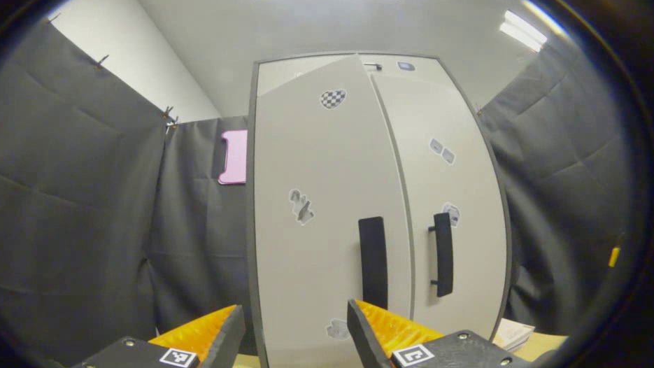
[INFO] point (268, 43) distance to camera: 162.2 centimetres
[INFO] nearest to cam (point (164, 202)|point (313, 25)): Point (164, 202)
[INFO] farther from lens, point (262, 73) or point (160, 236): Point (160, 236)
[INFO] direct distance point (262, 73)–point (252, 170): 32.0 centimetres
[INFO] depth at point (254, 226): 39.4 centimetres
